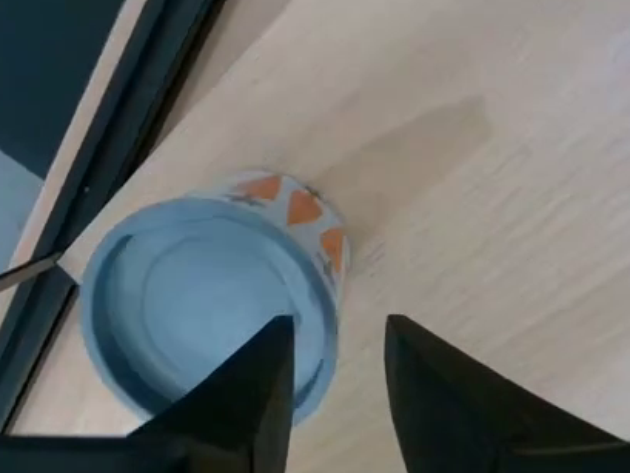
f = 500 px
Which is farther from the spot the photo was taken from, point (11, 412) or point (538, 56)? Answer in a sentence.
I'd go with point (11, 412).
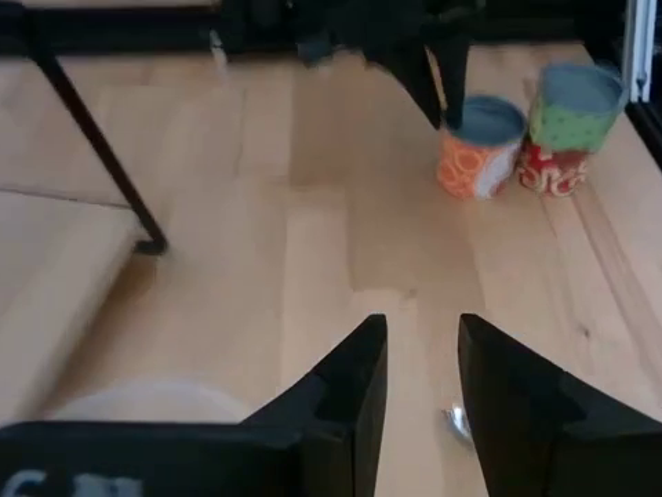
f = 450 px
Which is farther from the spot the photo was taken from, point (21, 372) or point (228, 196)? Answer in a sentence.
I'd go with point (228, 196).
